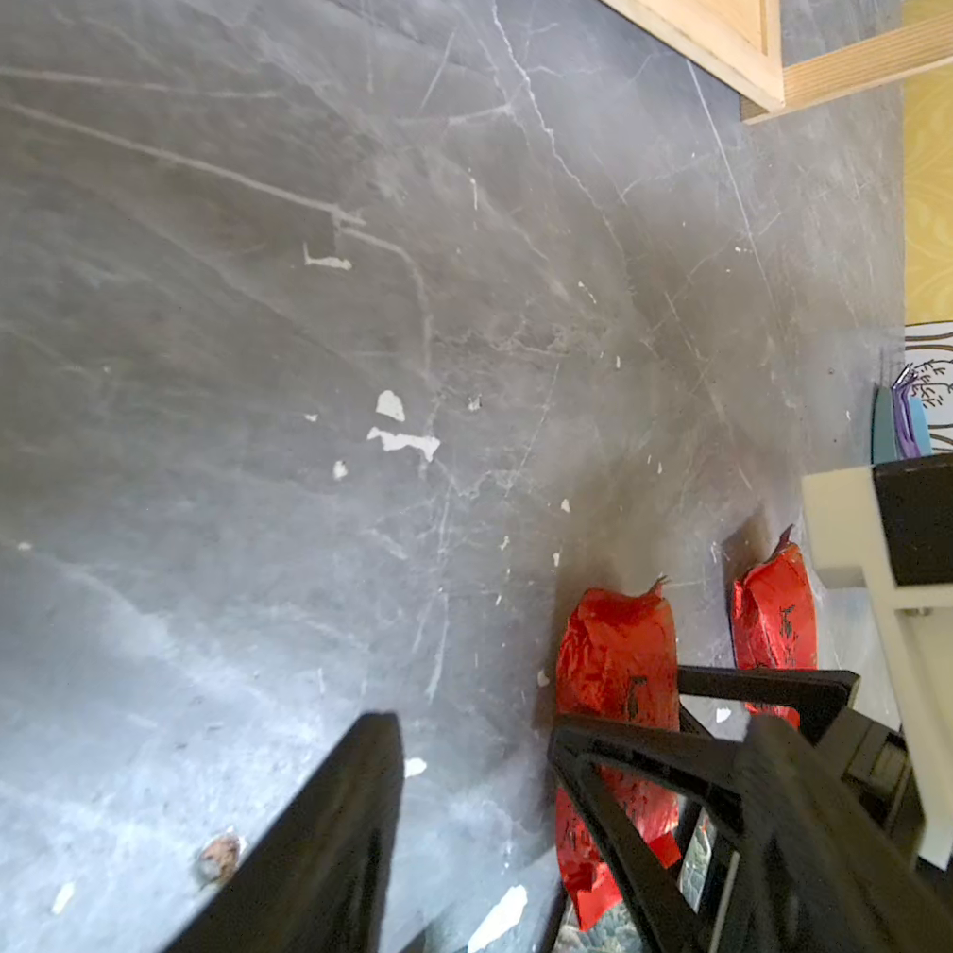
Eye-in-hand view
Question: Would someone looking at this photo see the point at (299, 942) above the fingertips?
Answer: No.

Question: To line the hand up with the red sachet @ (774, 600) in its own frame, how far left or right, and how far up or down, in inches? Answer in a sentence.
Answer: It's 4.3 inches to the right and 5.7 inches down in the gripper's frame.

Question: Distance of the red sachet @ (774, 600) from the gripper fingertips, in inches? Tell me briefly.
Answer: 10.0 inches away.

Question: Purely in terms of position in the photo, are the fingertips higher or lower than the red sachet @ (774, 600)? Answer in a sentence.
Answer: In the photo, the fingertips appear lower than the red sachet @ (774, 600).

